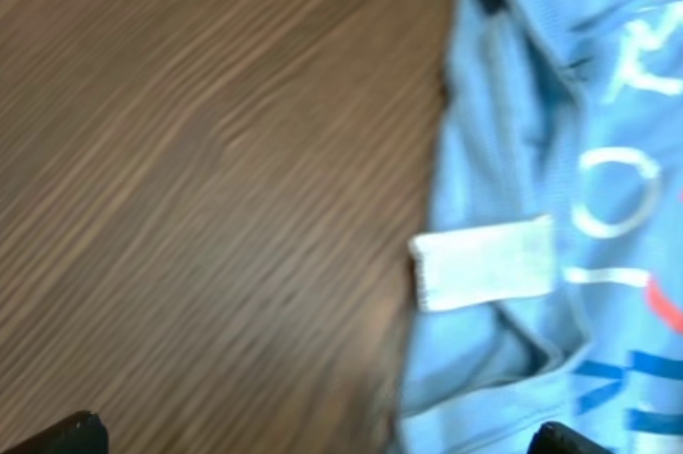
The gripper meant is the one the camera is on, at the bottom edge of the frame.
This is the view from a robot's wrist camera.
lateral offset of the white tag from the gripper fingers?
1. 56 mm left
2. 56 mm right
2
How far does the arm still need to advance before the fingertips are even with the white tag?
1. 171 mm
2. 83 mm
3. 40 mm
2
